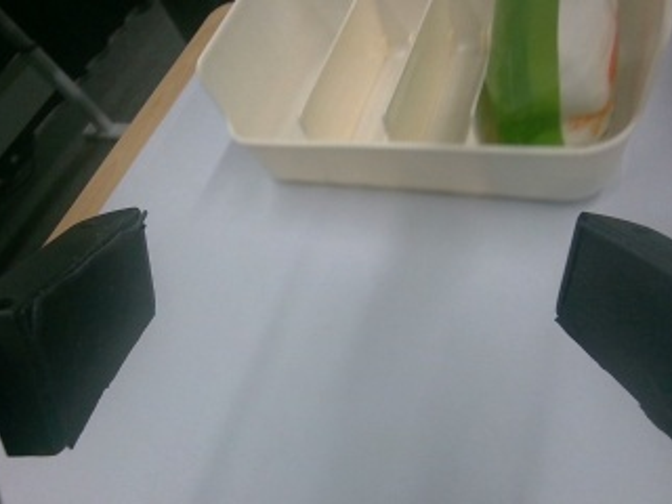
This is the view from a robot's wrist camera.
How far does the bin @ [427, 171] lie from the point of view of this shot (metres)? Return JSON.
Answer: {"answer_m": 0.253}
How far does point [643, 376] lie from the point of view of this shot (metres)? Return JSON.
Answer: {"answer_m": 0.075}
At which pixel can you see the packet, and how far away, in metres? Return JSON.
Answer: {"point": [555, 64], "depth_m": 0.203}
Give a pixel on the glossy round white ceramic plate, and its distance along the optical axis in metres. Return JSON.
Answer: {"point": null, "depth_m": null}
